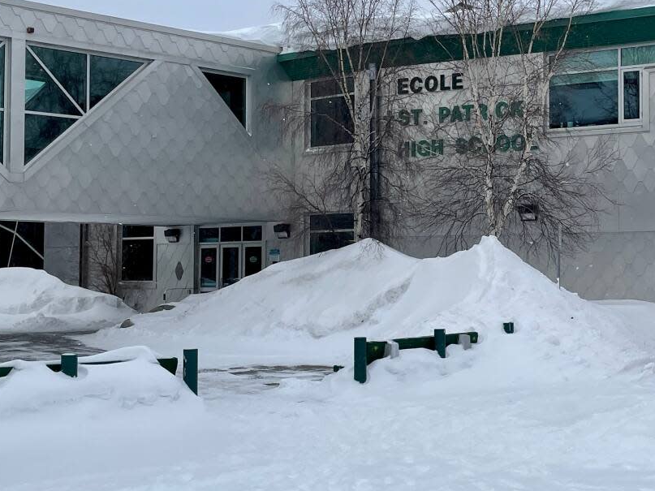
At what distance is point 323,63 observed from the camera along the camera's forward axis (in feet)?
90.5

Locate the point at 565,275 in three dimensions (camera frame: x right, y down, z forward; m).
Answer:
(6.13, 0.77, 26.53)

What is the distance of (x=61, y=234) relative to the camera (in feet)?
138

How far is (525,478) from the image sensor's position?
8565 millimetres

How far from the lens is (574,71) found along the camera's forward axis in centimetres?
2617

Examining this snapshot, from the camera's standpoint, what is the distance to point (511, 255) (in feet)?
66.1

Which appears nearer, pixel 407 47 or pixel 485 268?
pixel 485 268

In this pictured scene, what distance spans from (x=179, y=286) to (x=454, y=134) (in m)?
11.3

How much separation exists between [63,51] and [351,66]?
701cm

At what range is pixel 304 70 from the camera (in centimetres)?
2993

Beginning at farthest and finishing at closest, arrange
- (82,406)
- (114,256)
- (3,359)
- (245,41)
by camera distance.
(114,256) → (245,41) → (3,359) → (82,406)

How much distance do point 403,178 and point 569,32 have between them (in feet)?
17.8

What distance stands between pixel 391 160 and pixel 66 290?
13411 mm

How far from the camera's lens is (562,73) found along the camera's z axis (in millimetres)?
25899

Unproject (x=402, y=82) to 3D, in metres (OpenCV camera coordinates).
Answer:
(2.03, -4.43, 27.89)

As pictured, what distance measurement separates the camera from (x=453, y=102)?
27.6 metres

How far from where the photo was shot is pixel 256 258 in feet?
104

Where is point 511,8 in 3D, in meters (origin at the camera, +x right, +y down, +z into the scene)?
(4.31, -5.54, 23.93)

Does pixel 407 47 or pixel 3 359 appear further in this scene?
pixel 407 47

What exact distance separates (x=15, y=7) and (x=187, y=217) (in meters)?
7.54

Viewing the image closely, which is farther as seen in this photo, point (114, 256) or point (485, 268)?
point (114, 256)

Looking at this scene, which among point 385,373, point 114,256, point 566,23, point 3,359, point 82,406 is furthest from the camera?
point 114,256

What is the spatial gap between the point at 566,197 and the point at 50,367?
1713 centimetres
